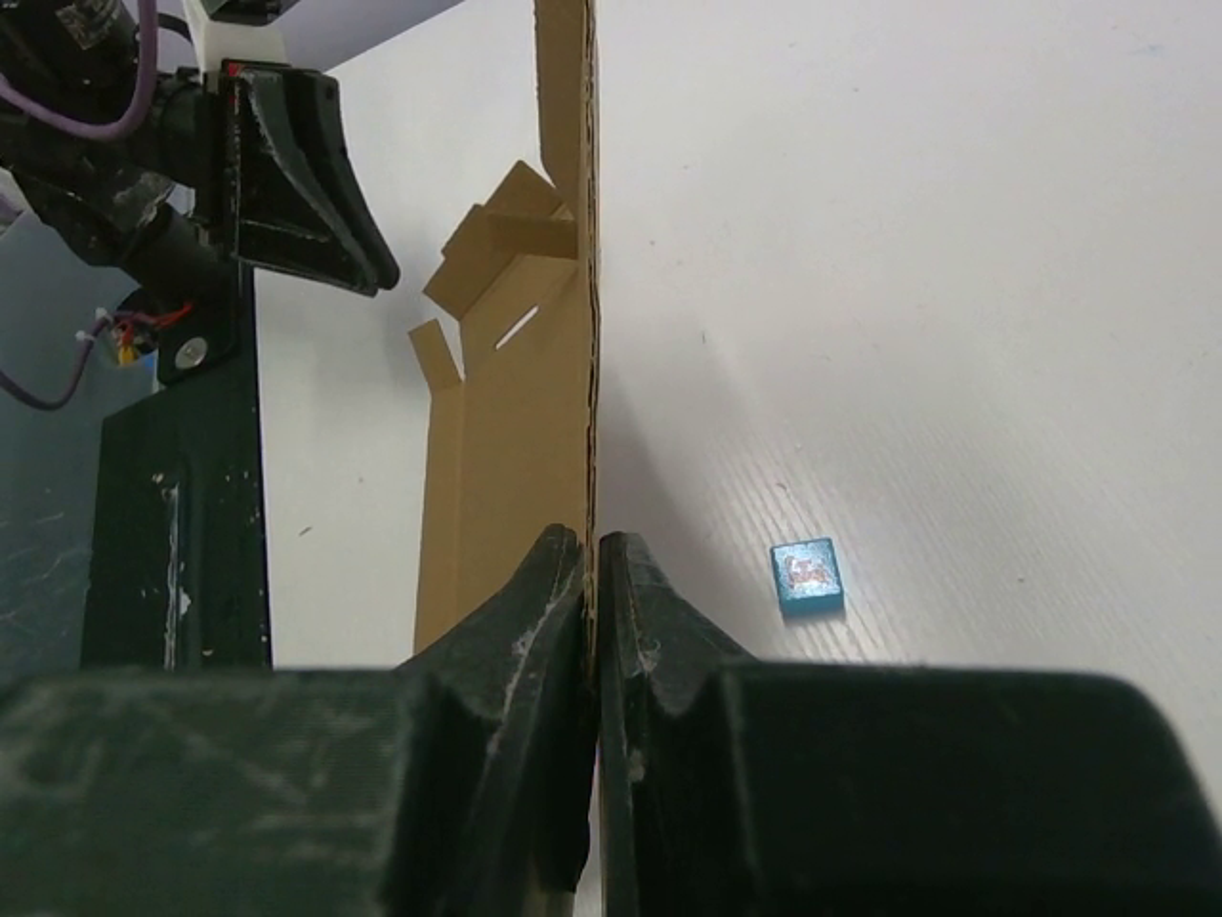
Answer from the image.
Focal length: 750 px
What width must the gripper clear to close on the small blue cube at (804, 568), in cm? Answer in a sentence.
Measured across, the small blue cube at (804, 568) comes to 2.9 cm.
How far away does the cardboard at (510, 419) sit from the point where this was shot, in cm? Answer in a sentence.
The cardboard at (510, 419) is at a depth of 36.7 cm.
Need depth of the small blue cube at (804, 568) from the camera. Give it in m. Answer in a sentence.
From the lens, the small blue cube at (804, 568) is about 0.343 m away.
